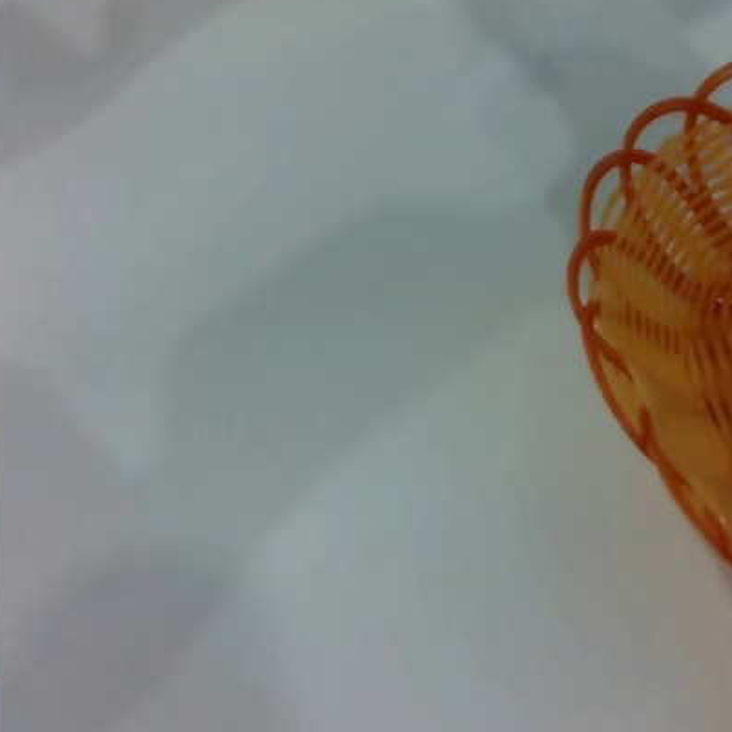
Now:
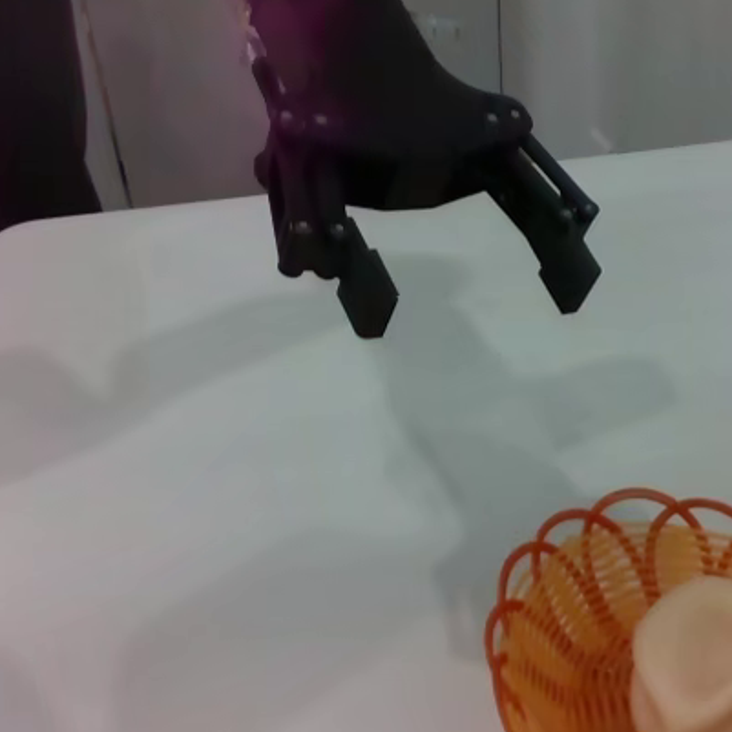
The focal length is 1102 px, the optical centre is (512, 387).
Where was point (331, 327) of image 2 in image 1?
out of view
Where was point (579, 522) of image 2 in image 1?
[679, 117]
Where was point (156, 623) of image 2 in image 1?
[189, 308]
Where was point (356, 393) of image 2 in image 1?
out of view
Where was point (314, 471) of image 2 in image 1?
[348, 102]
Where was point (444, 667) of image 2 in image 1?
[531, 320]
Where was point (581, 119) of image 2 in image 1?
out of view
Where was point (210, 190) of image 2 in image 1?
out of view
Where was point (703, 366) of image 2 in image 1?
out of view
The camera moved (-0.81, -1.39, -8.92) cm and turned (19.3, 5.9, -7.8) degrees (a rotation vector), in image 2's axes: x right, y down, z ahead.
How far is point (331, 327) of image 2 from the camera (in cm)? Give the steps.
Match in image 1: out of view, so can't triangulate
Depth ≈ 62.5 cm
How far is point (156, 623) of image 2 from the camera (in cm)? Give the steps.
Match in image 1: (189, 308)
Lens distortion: small
With the camera's turn undone = (189, 308) rotated by (-19.3, -5.9, 7.8) degrees = (39, 634)
Disparity in x = 39 − 156 = -117 px
Pixels from centre = 39 − 512 = -473 px
Depth = (focal length × move right − pixels from centre × move ahead) ÷ disparity = (1102 × (-0.81) − (-473) × (-8.92)) ÷ (-117) = (-892.62 − 4219.16) ÷ (-117) = -5111.78 ÷ (-117) = 43.7 cm
